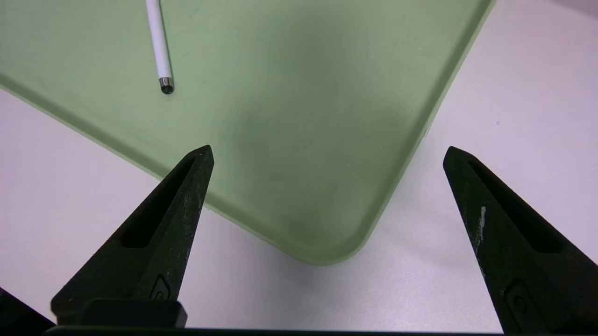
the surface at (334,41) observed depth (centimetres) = 20.8
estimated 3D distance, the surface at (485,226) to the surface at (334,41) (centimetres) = 16.2
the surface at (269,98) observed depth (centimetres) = 21.2
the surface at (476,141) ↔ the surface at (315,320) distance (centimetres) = 16.0
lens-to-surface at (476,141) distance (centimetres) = 19.6
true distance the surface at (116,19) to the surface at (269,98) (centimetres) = 13.7
